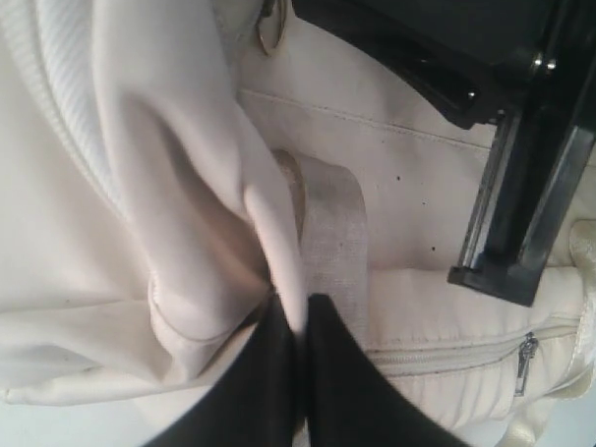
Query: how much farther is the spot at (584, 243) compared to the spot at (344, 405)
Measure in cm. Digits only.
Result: 18.3
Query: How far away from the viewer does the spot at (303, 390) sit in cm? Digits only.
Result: 10.4
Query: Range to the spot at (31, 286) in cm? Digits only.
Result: 14.9
